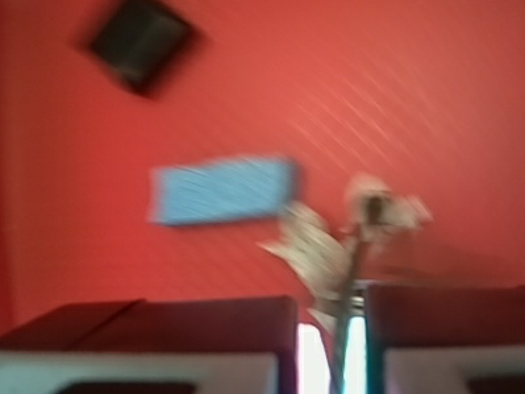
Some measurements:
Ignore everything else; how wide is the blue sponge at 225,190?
~30 mm

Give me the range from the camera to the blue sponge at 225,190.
~211 mm

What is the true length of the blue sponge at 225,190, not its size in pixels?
~72 mm

